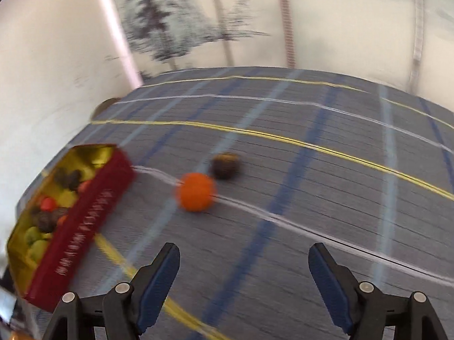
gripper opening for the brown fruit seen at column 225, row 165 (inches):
1.3
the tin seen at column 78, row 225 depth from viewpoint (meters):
0.169
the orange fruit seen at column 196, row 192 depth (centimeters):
18.1
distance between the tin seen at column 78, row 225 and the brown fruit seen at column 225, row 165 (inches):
7.0
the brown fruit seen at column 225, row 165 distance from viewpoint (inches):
8.3
